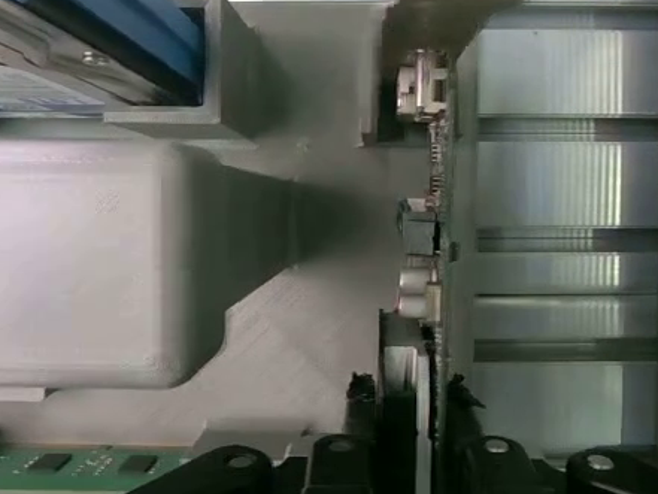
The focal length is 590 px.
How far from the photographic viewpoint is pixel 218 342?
0.078 m

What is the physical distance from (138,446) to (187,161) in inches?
6.90

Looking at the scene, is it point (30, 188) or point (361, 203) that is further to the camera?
point (361, 203)

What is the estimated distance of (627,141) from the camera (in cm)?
19.9

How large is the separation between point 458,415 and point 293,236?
0.317ft

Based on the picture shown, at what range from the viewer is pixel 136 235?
6.6 cm

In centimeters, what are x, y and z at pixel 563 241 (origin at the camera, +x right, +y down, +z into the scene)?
(8.4, -0.2, 20.5)

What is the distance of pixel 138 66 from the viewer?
13.5 centimetres

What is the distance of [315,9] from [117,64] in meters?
0.094

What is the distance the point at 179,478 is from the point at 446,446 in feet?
0.183

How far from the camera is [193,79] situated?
16.4 cm

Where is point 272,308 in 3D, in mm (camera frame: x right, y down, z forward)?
(-19, 21, 209)

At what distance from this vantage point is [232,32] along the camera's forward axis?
172 millimetres

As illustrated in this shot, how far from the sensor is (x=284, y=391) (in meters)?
0.211

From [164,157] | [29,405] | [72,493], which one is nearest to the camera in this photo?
[164,157]

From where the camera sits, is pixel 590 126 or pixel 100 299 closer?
pixel 100 299

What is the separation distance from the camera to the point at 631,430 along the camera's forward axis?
20.6 centimetres

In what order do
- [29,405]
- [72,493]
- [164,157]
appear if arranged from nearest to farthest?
[164,157]
[72,493]
[29,405]

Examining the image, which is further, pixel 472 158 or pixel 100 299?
pixel 472 158

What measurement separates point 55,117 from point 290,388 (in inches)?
4.76

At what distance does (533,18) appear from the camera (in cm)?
20.0

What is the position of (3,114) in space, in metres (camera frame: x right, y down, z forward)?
(-0.103, -0.043, 0.194)
